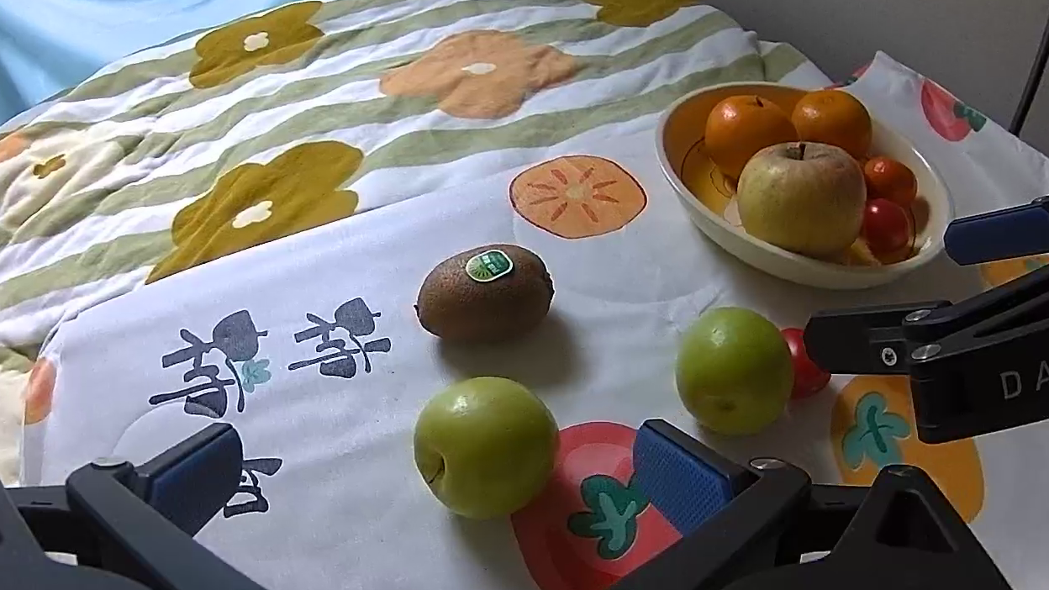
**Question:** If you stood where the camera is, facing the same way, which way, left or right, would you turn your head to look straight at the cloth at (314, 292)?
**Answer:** left

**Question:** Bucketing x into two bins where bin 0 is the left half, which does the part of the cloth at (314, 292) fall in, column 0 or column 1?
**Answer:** column 0

